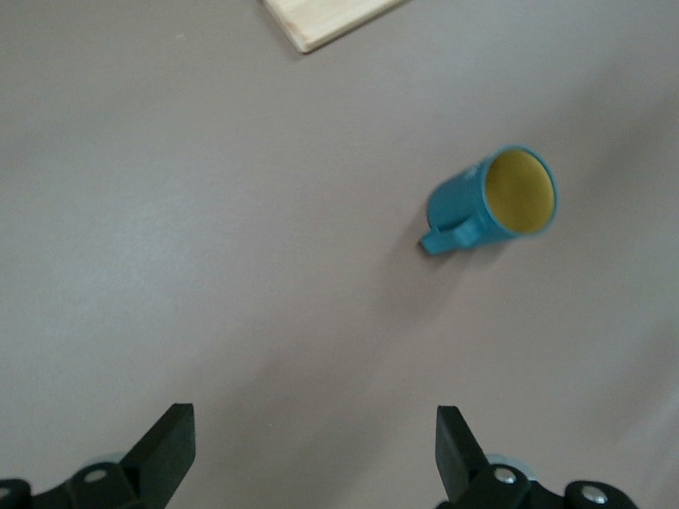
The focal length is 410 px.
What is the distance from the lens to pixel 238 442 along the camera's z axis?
0.337 metres

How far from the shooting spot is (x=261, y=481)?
13.37 inches

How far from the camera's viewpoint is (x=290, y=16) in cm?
38.1

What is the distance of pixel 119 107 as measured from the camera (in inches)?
13.29

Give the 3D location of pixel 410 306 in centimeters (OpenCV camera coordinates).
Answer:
(6.6, 4.7, 40.5)

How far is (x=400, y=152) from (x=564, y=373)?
0.308 meters

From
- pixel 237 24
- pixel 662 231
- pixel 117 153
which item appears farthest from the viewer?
pixel 662 231

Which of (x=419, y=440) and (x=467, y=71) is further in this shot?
(x=467, y=71)

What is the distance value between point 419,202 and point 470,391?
0.658ft

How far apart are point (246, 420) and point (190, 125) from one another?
25.6cm

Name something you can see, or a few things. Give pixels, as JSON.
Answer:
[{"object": "cup", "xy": [490, 203]}]

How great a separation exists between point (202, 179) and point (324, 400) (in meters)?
0.221

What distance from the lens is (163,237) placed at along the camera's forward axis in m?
0.337

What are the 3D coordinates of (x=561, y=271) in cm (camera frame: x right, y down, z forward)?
(25.5, 1.5, 47.6)

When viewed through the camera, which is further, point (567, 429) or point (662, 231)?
point (662, 231)

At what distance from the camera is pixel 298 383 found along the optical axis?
1.181ft

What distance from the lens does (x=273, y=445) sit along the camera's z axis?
0.346 meters

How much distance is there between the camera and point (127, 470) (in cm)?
11.2
